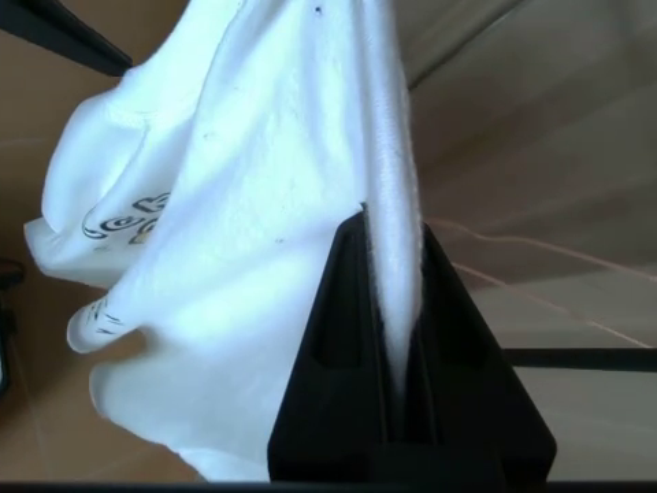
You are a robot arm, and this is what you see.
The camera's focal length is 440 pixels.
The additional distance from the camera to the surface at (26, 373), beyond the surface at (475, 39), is 33 centimeters.
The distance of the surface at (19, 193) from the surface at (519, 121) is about 111 centimeters.
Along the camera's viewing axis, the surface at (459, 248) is 84 centimeters out.
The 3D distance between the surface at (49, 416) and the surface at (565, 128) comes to 115 centimeters.
